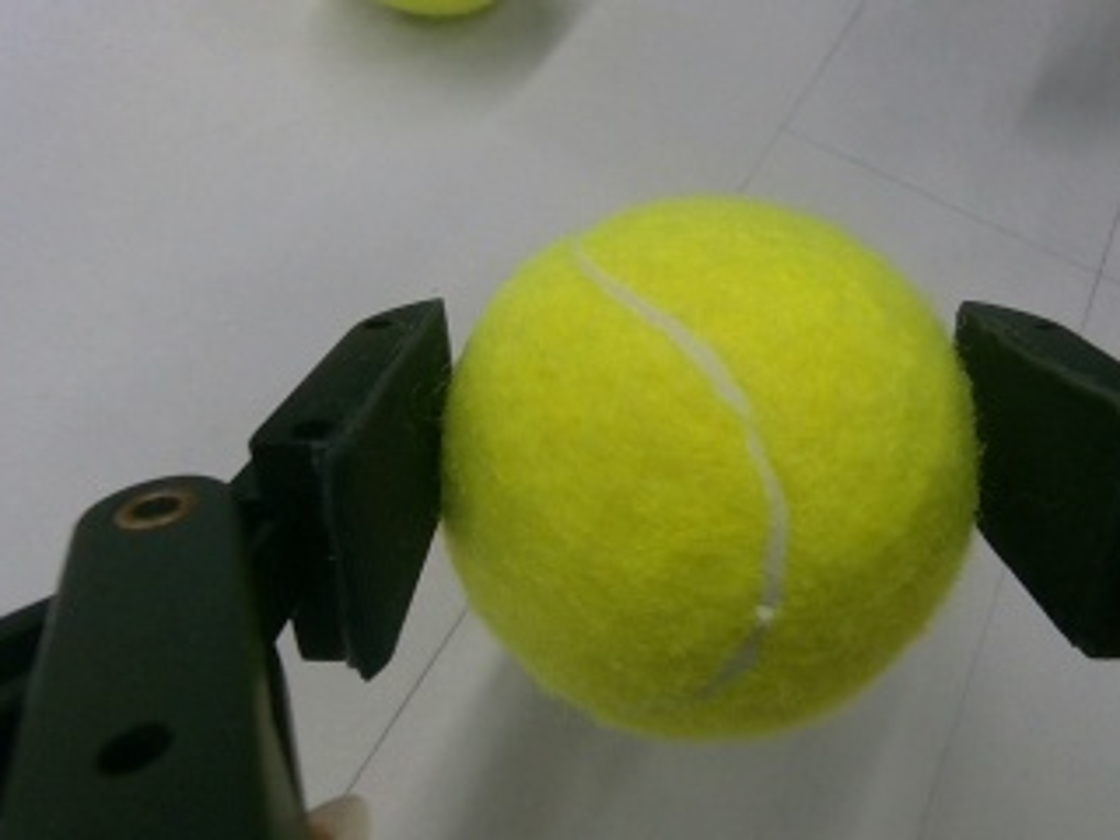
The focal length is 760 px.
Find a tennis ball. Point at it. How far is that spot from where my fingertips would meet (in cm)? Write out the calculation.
Where the fingertips would meet: pixel (683, 387), depth ≈ 10.8 cm
Tennis ball: pixel (708, 428), depth ≈ 8.1 cm
Forward = object depth - fingertip depth = 8.1 - 10.8 = -2.7 cm
Right of the fingertips ≈ 0.1 cm
Down from the fingertips ≈ 0.6 cm
Distance = √(forward² + right² + down²) = √((-2.7)² + 0.1² + 0.6²) = 2.8 cm
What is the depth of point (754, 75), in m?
0.22
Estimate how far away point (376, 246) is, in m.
0.18
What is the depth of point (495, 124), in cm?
20.2
